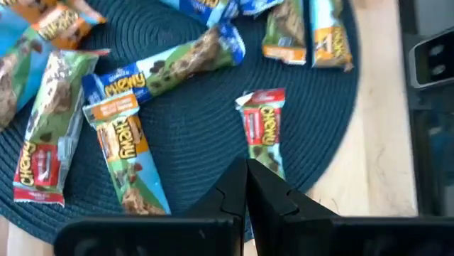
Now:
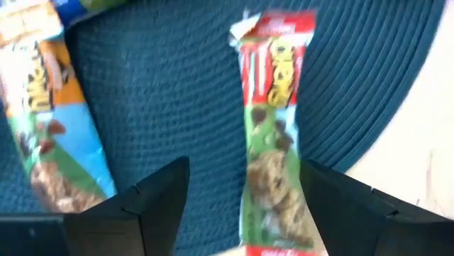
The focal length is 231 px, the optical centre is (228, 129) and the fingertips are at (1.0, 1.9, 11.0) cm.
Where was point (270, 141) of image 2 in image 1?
[266, 165]
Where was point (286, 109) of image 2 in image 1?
[273, 146]
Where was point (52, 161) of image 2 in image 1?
[135, 187]
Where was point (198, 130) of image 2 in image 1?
[219, 162]
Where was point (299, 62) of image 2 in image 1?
[278, 118]
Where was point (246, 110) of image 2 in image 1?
[250, 148]
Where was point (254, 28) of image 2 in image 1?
[250, 100]
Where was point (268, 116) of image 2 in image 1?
[263, 150]
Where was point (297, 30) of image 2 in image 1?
[275, 99]
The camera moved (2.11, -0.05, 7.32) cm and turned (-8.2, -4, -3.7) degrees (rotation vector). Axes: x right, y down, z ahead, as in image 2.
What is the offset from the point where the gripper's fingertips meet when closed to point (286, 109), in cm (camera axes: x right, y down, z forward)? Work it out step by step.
Match in image 1: (273, 146)
Lens distortion: small
Without the rotation = (273, 146) rotated by (8.2, 4, 3.7) degrees = (290, 116)
Shift in y = 116 - 109 = 7 px, too small to triangulate
Depth by eye ≈ 11.0 cm
Right of the camera = (x - centre x) × depth / focal length = (286 - 228) × 11.0 / 231 = 2.8 cm
Down from the camera = (y - centre y) × depth / focal length = (109 - 129) × 11.0 / 231 = -1.0 cm
From the fingertips = (right, down, depth) - fingertips = (2.8, -1.0, 11.0) - (1.0, 1.9, 11.0) = (1.8, -2.9, 0.0) cm
Would the fingertips close on that exact spot? no
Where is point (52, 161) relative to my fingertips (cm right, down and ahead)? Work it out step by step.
Match in image 1: (135, 187)
Lens distortion: small
Without the rotation = (135, 187) rotated by (8.2, 4, 3.7) degrees = (153, 147)
Shift in x = 153 - 52 = 101 px
Pixels from centre = 153 - 228 = -75 px
Depth = (focal length × move right - pixels from centre × move ahead) / shift = (231 × 2.11 - (-75) × 7.32) / 101 = (487.41 - (-549)) / 101 = 1036.41 / 101 = 10.3 cm
Right of the camera ≈ -8.0 cm
Down from the camera ≈ 1.4 cm
From the fingertips = (right, down, depth) - fingertips = (-8.0, 1.4, 10.3) - (1.0, 1.9, 11.0) = (-9.0, -0.5, -0.7) cm
Would the fingertips close on that exact spot? no
